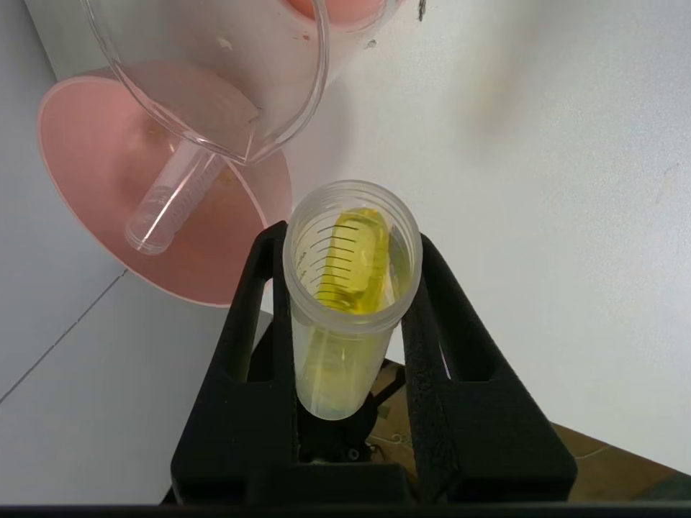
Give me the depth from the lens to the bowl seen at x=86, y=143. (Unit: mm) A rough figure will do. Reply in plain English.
The camera is 263mm from the bowl seen at x=86, y=143.

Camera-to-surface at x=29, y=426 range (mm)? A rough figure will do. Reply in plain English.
Roughly 381mm.

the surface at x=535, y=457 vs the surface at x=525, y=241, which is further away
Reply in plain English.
That would be the surface at x=525, y=241.

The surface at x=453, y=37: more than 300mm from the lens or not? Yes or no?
no

